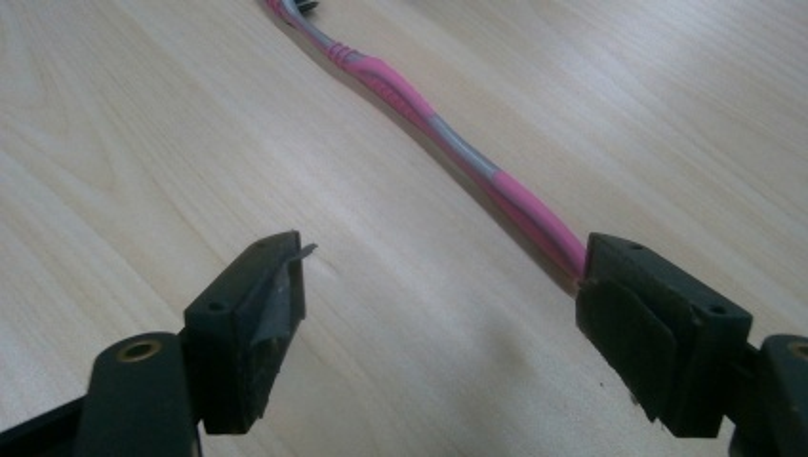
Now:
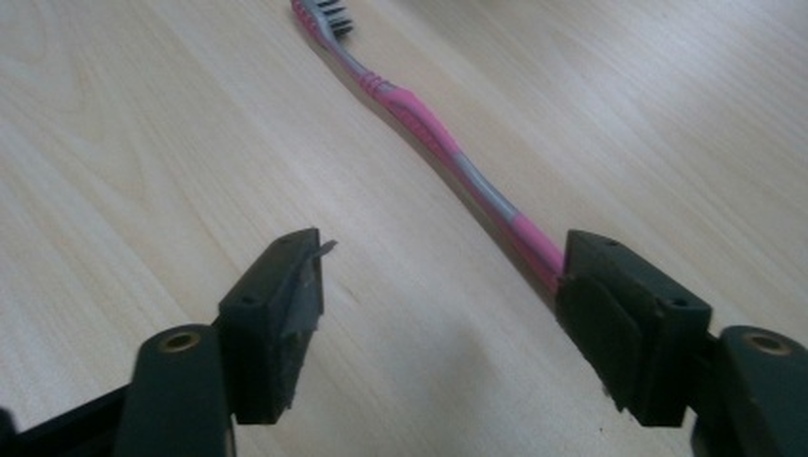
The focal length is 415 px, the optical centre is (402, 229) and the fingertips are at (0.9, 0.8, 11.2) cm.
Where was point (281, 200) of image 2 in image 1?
[254, 179]
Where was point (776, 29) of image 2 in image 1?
out of view
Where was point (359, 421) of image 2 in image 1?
[360, 407]
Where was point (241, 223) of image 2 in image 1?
[215, 205]
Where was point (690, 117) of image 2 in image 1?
[688, 73]
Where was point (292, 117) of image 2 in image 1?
[261, 95]
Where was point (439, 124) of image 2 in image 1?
[411, 88]
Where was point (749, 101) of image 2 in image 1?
[752, 55]
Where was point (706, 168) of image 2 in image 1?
[707, 123]
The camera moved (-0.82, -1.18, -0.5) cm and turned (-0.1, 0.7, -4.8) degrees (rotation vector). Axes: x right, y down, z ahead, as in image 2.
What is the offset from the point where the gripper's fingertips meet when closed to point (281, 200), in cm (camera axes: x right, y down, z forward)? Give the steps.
Match in image 1: (254, 179)
Lens distortion: small
With the camera's turn undone = (254, 179) rotated by (0.1, -0.7, 4.8) degrees = (253, 166)
Parallax in y = 166 − 200 = -34 px
Pixels from centre = 166 − 229 = -63 px
Depth = (focal length × move down − pixels from centre × move ahead) ÷ parallax = (415 × (-1.18) − (-63) × (-0.5)) ÷ (-34) = (-489.7 − 31.5) ÷ (-34) = -521.2 ÷ (-34) = 15.3 cm
Right of the camera = (x − centre x) × depth ÷ focal length = (281 − 402) × 15.3 ÷ 415 = -4.5 cm
Down from the camera = (y − centre y) × depth ÷ focal length = (200 − 229) × 15.3 ÷ 415 = -1.1 cm
Offset = (right, down, depth) − fingertips = (-4.5, -1.1, 15.3) − (0.9, 0.8, 11.2) = (-5.4, -1.9, 4.1) cm
Is that point where the fingertips would close? no
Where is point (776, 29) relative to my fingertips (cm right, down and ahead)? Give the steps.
Match in image 1: out of view, so can't triangulate
Depth by eye ≈ 23.0 cm
Right of the camera ≈ 20.9 cm
Down from the camera ≈ -11.2 cm
Offset = (right, down, depth) − fingertips = (20.9, -11.2, 23.0) − (0.9, 0.8, 11.2) = (20.0, -12.0, 11.8) cm
Is that point where the fingertips would close? no
